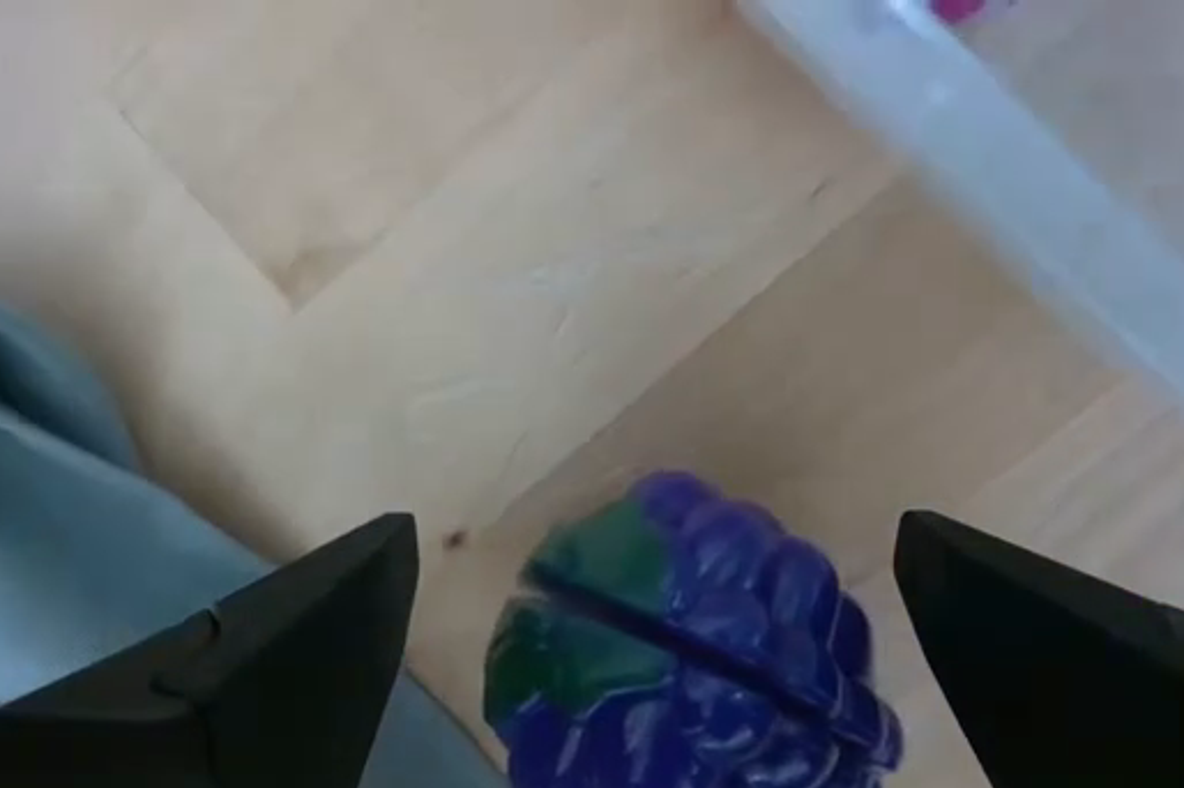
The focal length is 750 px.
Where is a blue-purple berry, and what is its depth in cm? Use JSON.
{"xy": [687, 671], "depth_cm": 8.0}
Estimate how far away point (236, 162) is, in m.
0.12
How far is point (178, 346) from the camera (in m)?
0.12
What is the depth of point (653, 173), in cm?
11.7
